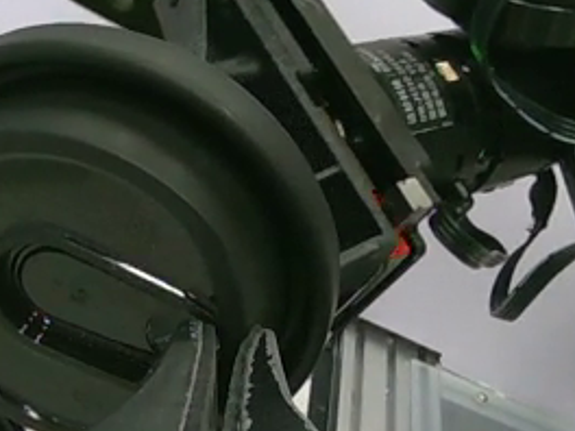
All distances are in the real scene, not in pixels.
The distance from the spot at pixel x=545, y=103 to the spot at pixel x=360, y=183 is 10.0cm.
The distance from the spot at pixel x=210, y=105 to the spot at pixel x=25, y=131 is 3.1cm.
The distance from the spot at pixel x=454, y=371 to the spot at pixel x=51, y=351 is 62.6cm.
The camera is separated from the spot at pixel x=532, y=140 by 27.9cm.
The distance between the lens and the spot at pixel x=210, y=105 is 14.1cm.
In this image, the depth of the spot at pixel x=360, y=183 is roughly 21.2cm.
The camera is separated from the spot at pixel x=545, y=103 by 28.3cm.
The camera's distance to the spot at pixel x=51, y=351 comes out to 16.9cm.
